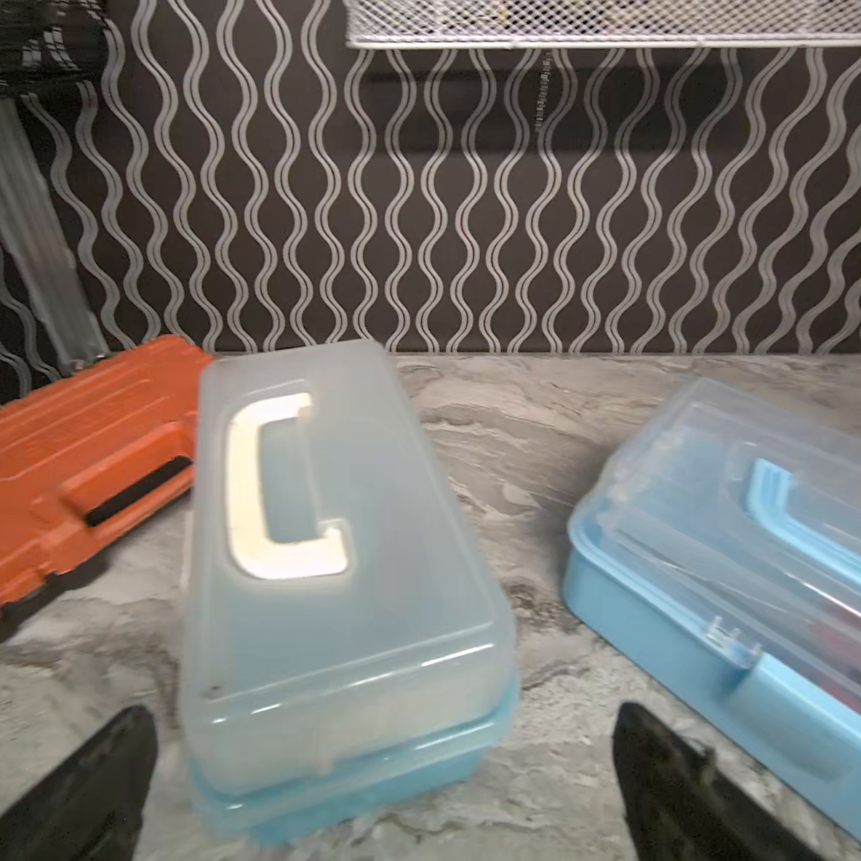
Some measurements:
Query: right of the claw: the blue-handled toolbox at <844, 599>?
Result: Yes
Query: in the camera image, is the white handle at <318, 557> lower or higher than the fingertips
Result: Higher
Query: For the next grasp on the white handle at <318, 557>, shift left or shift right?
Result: Left
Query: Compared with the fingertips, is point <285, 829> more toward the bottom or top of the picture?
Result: Bottom
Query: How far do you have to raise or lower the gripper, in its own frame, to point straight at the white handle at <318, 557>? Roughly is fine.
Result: 0.08 m down
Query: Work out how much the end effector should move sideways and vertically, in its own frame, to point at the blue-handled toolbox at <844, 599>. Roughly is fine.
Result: 0.23 m right / 0.10 m down
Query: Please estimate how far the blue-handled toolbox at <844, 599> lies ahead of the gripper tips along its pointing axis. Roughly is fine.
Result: Approximately 0.11 m
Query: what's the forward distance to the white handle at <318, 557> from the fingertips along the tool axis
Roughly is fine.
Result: Approximately 0.12 m
